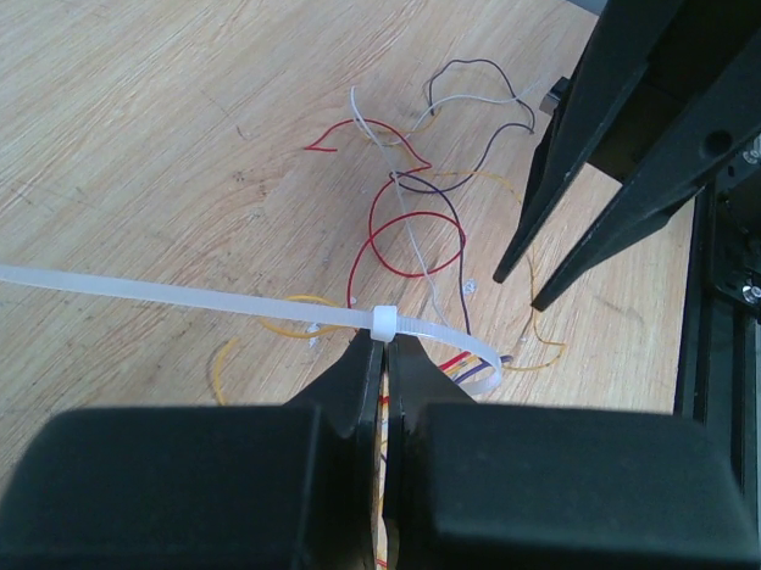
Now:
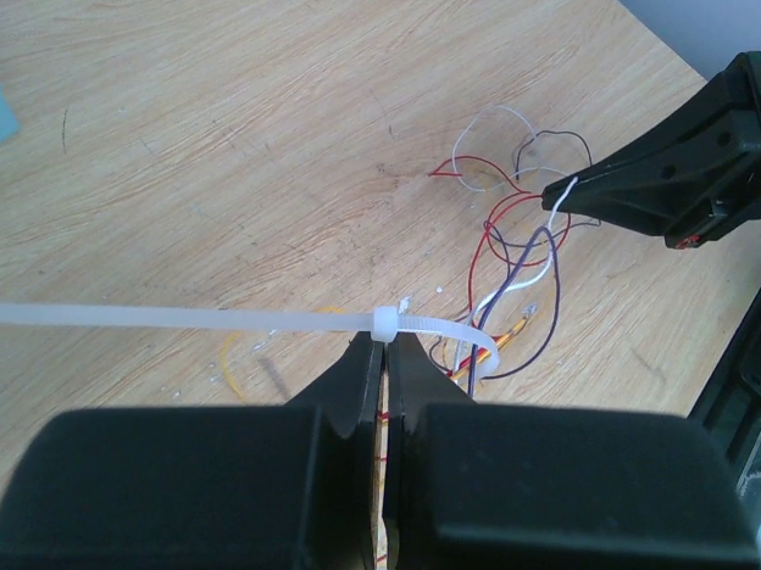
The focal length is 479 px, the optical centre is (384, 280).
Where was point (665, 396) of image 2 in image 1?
[648, 337]
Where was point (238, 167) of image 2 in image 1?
[44, 226]
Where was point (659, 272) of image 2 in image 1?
[593, 203]
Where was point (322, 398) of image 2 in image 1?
on the gripper
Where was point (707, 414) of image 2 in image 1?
[698, 340]
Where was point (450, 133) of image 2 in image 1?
[313, 116]
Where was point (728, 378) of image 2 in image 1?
[703, 294]
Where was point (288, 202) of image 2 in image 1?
[125, 252]
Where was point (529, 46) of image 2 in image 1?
[376, 5]
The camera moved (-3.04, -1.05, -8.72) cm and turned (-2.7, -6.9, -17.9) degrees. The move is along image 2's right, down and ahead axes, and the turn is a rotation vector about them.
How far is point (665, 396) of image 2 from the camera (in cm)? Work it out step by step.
In image 1: (648, 337)
Lens distortion: small
With the camera's turn undone = (648, 337) rotated by (2.7, 6.9, 17.9) degrees = (695, 411)
Parallax in x = 695 - 665 = 30 px
Pixels from centre = 695 - 384 = 311 px
Depth = (focal length * move right - pixels from centre * move ahead) / parallax = (479 * (-3.04) - 311 * (-8.72)) / 30 = (-1456.16 - (-2711.92)) / 30 = 1255.76 / 30 = 41.9 cm
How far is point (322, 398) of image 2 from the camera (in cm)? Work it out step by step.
In image 1: it moves with the camera, so can't triangulate
Estimated depth: about 8.4 cm
